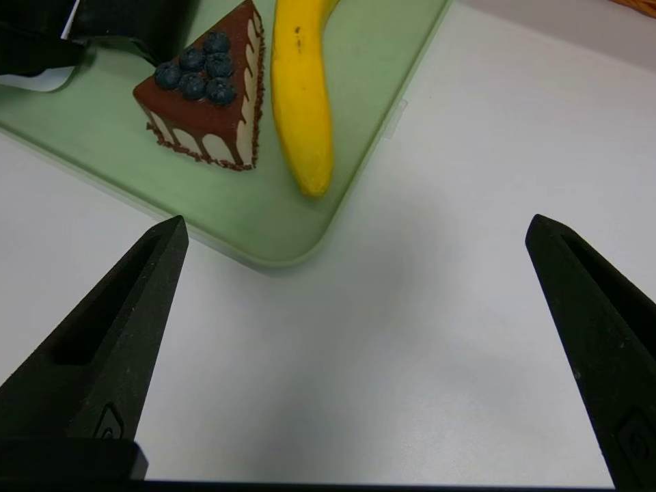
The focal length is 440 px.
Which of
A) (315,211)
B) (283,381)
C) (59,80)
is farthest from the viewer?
(59,80)

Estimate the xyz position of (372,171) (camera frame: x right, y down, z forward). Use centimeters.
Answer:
(2.8, -4.7, 28.0)

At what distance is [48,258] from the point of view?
27.5cm

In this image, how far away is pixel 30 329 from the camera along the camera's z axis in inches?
10.41

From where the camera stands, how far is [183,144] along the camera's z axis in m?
0.270

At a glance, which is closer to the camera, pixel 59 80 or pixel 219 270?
pixel 219 270

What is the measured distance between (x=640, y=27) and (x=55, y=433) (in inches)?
15.02

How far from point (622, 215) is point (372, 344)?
168mm

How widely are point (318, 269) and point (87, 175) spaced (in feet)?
0.530

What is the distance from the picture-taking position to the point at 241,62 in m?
0.251

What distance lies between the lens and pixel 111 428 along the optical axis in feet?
0.249

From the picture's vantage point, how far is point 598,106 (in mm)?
284

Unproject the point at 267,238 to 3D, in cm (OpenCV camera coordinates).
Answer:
(-3.7, -0.5, 27.0)

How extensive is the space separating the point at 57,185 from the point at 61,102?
6.1 centimetres

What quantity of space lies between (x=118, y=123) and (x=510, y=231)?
0.262 metres

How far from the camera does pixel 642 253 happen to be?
0.261 meters

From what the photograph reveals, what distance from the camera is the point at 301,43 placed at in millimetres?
258

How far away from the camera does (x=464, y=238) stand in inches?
10.52

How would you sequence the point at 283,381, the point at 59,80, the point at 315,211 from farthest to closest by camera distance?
the point at 59,80 > the point at 315,211 > the point at 283,381

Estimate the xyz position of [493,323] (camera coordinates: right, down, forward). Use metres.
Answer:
(0.094, 0.044, 0.254)

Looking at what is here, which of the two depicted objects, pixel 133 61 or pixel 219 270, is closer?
pixel 219 270

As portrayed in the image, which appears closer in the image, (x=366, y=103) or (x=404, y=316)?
(x=404, y=316)

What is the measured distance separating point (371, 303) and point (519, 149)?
0.440ft
